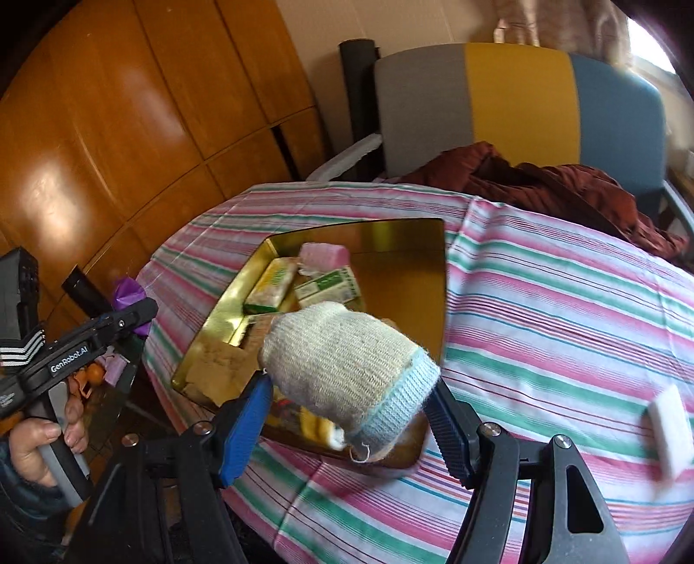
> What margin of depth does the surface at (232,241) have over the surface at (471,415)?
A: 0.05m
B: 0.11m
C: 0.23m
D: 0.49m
D
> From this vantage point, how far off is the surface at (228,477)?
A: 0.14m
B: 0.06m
B
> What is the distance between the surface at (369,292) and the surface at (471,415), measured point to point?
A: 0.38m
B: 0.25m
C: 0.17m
B
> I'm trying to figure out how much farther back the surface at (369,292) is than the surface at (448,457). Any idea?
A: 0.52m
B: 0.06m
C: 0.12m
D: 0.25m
D
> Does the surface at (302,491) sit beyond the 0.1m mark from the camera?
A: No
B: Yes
B
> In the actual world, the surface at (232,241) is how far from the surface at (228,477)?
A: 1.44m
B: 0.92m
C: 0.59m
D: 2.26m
C
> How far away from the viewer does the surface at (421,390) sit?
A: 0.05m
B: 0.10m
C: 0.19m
B
